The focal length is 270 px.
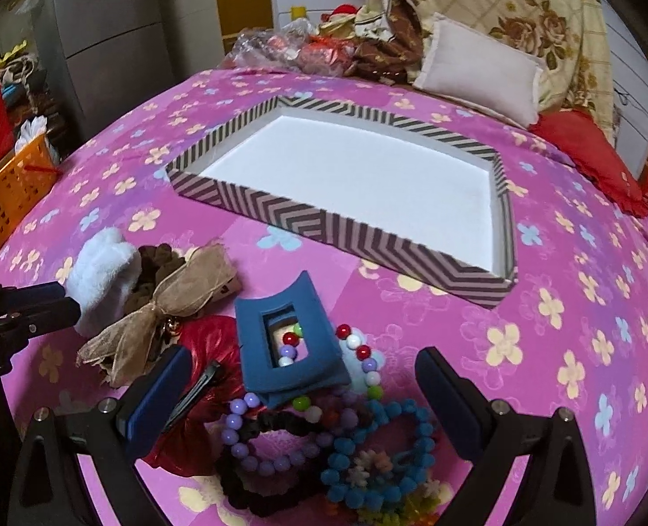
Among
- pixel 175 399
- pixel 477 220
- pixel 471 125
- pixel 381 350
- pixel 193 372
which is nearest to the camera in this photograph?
pixel 175 399

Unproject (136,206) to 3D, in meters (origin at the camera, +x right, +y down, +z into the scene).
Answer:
(-0.217, -0.068, 0.257)

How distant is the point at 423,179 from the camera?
0.277 metres

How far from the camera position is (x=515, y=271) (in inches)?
6.18

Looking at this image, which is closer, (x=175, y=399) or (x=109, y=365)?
(x=175, y=399)

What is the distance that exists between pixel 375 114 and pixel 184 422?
0.385m

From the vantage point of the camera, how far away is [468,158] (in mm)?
303

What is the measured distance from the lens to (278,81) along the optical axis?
1.897 feet

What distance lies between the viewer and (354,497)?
0.091 metres

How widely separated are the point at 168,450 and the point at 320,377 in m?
0.094

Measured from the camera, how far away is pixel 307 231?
21.1 centimetres

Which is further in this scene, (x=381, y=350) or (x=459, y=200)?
(x=459, y=200)

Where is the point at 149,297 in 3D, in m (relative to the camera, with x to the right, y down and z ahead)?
(-0.117, 0.023, 0.154)

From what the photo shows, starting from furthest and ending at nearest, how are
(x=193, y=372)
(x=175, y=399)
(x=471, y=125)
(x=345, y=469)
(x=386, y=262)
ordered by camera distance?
(x=471, y=125) → (x=386, y=262) → (x=193, y=372) → (x=345, y=469) → (x=175, y=399)

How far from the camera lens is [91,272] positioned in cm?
13.4

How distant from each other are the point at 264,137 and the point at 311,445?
1.154ft

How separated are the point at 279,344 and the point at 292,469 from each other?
7.8cm

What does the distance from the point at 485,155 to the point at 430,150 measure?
3.01 inches

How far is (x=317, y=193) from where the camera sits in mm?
256

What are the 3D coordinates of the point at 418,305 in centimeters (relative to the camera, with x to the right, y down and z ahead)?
(6.8, 2.9, 18.3)

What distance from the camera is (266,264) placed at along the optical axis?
0.204 m

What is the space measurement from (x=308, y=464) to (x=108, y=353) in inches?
5.20

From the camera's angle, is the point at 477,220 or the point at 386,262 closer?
the point at 386,262
